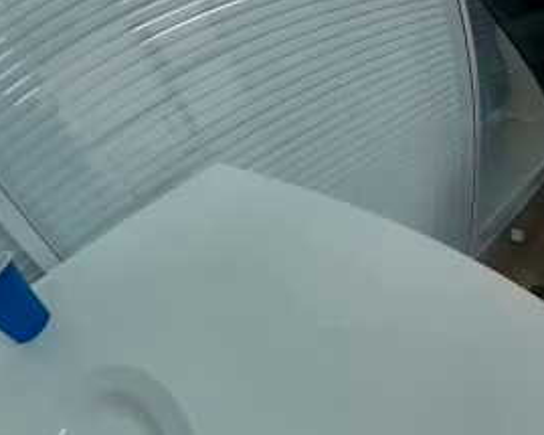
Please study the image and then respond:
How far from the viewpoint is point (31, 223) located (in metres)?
0.34

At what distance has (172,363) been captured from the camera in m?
0.16

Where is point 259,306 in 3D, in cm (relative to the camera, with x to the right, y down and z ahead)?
(-0.6, 5.3, 18.3)

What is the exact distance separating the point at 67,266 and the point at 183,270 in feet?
0.65

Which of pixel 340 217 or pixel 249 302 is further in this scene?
pixel 340 217

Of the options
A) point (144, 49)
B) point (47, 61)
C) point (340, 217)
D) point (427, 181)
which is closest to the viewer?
point (340, 217)

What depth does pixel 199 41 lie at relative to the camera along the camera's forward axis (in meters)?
0.45

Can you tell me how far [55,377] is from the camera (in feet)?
0.54

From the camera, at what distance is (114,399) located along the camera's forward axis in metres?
0.13

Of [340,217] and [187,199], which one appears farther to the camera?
[187,199]

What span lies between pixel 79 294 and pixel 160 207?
0.497ft

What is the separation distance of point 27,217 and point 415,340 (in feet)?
1.48

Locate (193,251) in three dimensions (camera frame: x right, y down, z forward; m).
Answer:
(-0.066, 0.028, 0.257)

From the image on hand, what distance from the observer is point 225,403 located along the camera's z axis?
13.0cm

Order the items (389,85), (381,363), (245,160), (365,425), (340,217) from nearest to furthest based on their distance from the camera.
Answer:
(365,425), (381,363), (340,217), (245,160), (389,85)

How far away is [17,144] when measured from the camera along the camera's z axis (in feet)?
1.08

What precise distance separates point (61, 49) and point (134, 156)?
0.18 meters

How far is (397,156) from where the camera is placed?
2.521ft

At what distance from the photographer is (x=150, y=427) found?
0.11 meters

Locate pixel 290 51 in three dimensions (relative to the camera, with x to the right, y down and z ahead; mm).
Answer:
(43, -280, 542)

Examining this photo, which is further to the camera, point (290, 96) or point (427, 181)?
point (427, 181)

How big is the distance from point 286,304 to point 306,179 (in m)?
0.47

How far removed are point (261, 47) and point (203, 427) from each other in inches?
21.33
